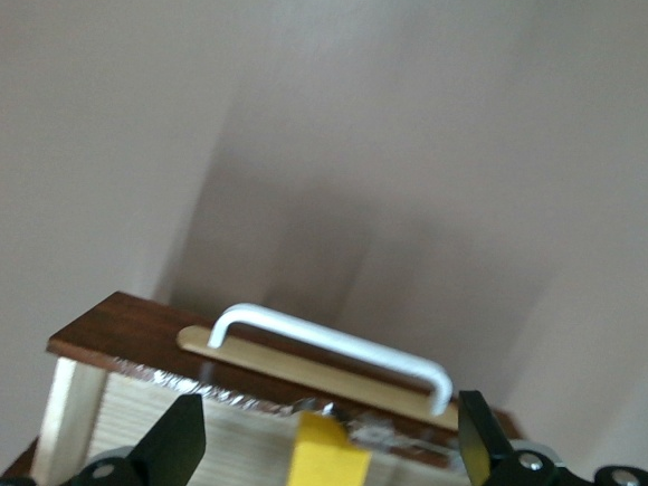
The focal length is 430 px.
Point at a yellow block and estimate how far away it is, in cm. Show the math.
Location: (329, 468)
Edge pixels: (293, 456), (366, 470)
Apparent size = √((366 - 293)² + (470 - 456)²) = 74 px
True size ≈ 4.9 cm
Distance = focal length · true size / apparent size = 430 · 4.9 / 74 = 28.5 cm
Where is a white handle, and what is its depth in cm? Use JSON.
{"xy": [318, 335], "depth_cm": 27.7}
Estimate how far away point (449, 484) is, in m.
0.347
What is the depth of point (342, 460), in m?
0.277
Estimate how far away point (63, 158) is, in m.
0.379
